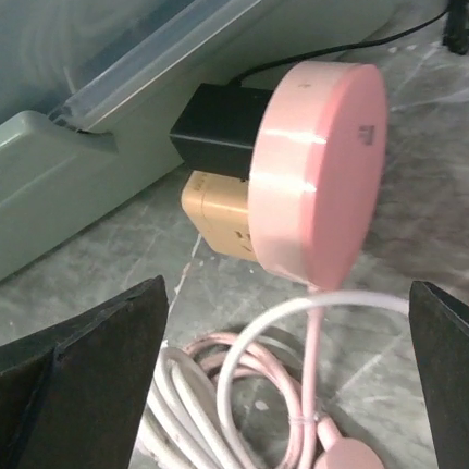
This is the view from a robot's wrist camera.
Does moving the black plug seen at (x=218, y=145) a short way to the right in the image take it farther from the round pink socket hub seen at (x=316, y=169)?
no
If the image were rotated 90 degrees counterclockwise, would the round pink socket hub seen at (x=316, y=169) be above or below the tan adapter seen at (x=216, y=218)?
above
